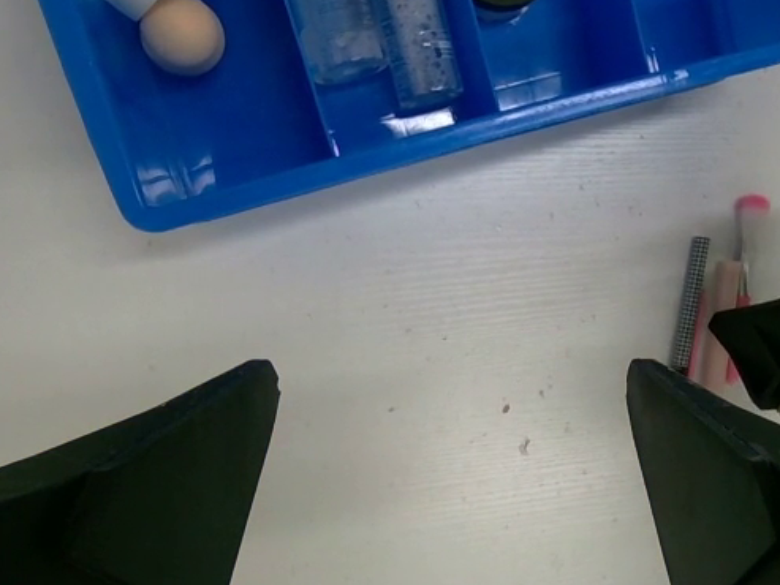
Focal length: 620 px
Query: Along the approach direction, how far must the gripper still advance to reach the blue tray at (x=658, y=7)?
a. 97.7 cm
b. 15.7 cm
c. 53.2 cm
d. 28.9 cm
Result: d
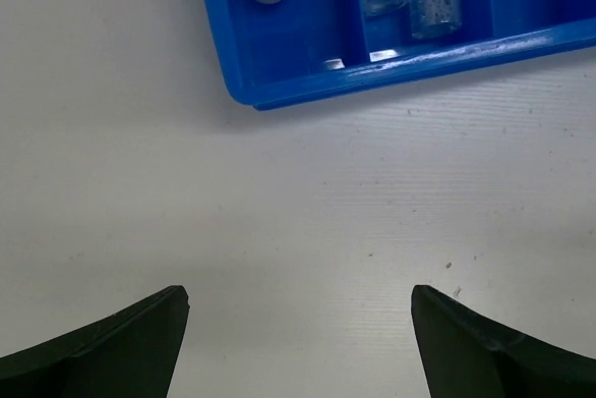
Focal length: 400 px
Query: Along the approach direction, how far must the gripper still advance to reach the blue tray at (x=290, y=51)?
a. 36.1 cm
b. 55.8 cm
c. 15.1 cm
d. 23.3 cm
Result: d
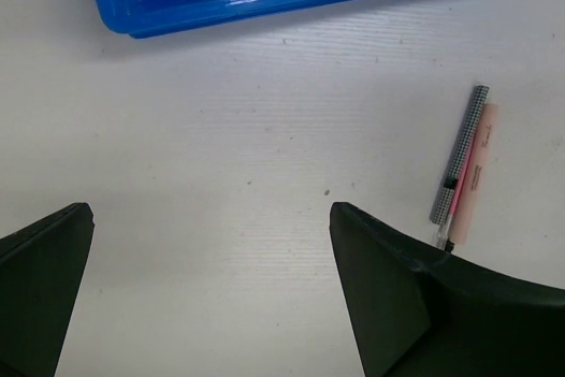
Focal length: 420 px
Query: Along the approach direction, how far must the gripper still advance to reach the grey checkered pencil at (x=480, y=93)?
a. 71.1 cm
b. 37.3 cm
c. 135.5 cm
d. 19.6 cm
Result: d
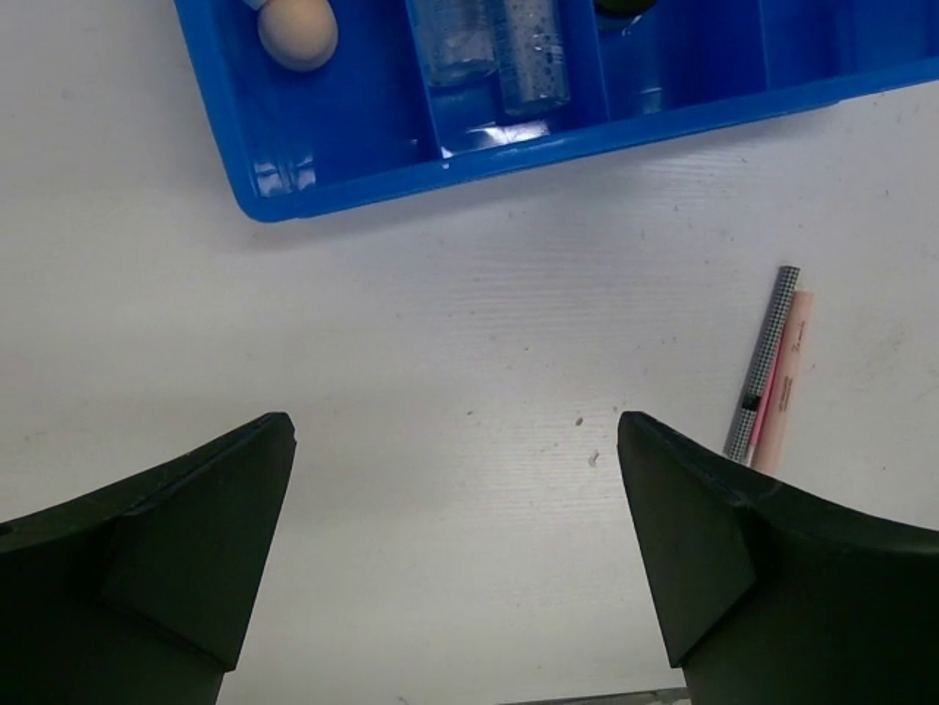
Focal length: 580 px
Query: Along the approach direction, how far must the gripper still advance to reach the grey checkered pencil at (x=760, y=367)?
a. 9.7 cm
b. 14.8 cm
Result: b
